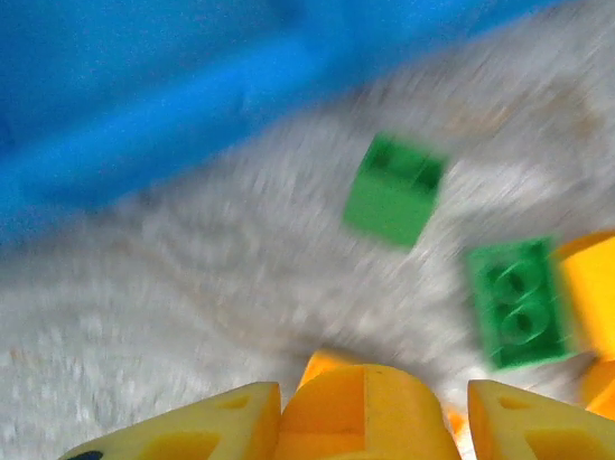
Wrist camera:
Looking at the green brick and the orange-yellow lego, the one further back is the green brick.
